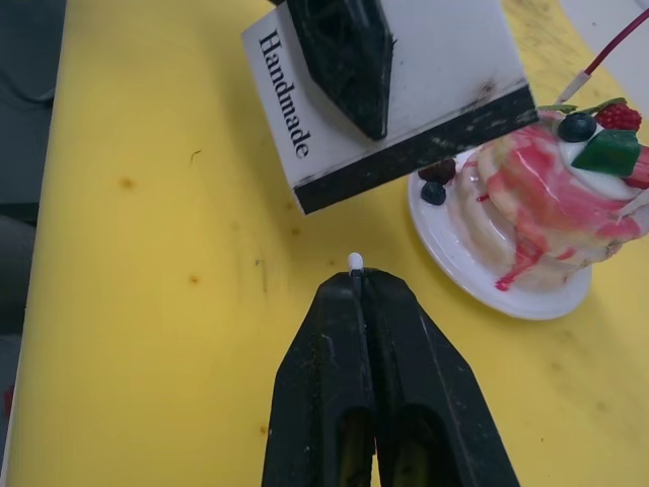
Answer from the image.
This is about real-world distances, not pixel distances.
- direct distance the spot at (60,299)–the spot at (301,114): 11.7 cm.
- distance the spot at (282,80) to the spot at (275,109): 1.1 cm.
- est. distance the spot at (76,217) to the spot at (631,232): 24.5 cm.
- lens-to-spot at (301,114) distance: 14.7 cm.
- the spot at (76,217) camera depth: 16.9 cm.
